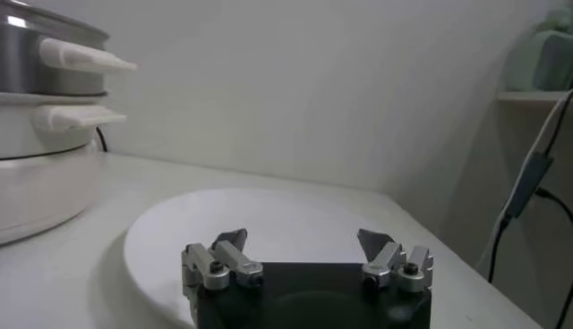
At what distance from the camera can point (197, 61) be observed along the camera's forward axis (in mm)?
595

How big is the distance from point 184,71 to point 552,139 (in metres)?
0.713

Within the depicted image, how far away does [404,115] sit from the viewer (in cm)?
66.0

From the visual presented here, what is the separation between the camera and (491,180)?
72.0 cm

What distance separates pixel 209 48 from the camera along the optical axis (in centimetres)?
59.0

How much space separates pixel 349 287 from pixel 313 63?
21.49 inches

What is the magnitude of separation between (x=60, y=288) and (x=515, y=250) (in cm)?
90.4

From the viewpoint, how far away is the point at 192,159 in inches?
25.72

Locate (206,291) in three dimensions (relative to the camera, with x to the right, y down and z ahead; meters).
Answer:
(-0.039, 0.058, 0.135)

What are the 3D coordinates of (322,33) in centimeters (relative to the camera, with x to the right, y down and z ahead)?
(6.7, -27.0, 59.6)

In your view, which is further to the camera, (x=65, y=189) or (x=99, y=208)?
(x=99, y=208)

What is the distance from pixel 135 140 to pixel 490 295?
67.5cm

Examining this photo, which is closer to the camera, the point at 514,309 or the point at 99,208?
the point at 514,309

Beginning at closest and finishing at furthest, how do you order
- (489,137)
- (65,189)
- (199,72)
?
1. (65,189)
2. (199,72)
3. (489,137)

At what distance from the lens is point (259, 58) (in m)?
0.601

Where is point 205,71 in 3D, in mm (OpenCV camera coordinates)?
(-173, -195, 601)

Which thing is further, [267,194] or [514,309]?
[267,194]

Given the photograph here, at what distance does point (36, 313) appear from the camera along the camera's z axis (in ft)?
0.724

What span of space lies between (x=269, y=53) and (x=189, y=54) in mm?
161

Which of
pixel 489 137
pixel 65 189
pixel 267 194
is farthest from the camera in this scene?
pixel 489 137

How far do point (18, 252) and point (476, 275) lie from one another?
53.4cm

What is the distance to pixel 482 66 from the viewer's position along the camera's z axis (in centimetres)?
64.0

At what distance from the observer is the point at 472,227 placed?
0.755 metres
